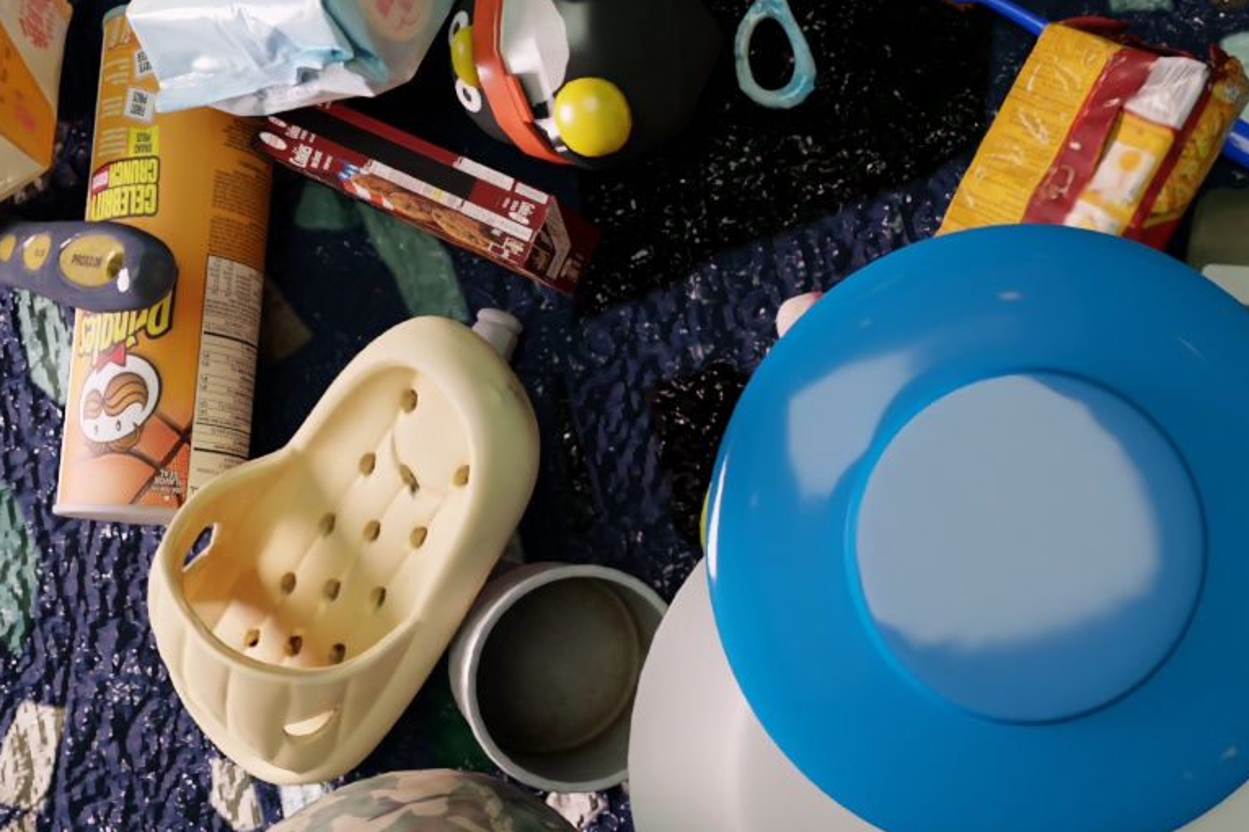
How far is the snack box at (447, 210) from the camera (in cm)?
64.4
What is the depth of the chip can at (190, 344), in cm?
65.2
